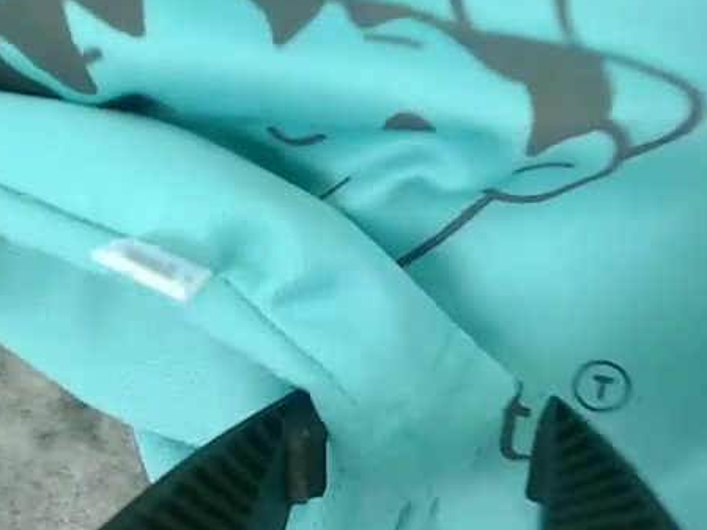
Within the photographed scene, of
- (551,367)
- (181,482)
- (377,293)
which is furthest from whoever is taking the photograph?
(551,367)

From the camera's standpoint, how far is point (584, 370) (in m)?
0.143

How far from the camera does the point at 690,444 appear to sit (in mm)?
145

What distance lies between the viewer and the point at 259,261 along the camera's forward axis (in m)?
0.116

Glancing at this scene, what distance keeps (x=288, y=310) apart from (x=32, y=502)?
0.094 m

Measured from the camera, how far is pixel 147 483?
16.5cm

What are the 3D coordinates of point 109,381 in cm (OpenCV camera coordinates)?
(-4.6, 2.2, 13.4)

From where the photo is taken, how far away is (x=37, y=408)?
0.158 m

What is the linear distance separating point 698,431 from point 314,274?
89 mm

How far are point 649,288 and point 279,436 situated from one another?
77 millimetres

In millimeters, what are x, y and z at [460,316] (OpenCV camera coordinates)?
(21, 10, 141)

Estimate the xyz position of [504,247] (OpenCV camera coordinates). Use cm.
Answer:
(2.9, -0.3, 13.5)

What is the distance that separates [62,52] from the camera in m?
0.113

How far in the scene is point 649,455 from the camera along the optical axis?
0.480 feet

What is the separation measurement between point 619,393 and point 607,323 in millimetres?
16

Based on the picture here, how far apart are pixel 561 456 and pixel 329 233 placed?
0.052 metres

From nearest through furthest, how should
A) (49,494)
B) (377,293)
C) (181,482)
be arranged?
1. (181,482)
2. (377,293)
3. (49,494)

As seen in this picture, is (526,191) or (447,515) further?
(447,515)

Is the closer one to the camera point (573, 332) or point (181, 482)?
point (181, 482)

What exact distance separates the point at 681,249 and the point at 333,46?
2.96 inches

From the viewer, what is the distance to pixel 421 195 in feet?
0.431

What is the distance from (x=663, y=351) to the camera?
0.140 m

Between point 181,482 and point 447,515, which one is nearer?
point 181,482
